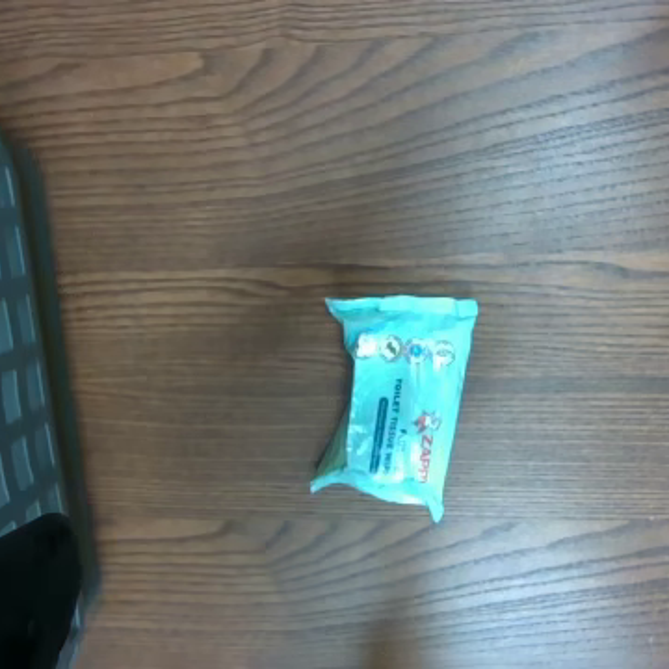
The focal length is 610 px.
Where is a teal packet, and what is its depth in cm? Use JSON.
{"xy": [407, 333], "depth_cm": 34.2}
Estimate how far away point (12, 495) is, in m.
0.30
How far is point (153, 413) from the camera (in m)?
0.38
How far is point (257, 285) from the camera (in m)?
0.36
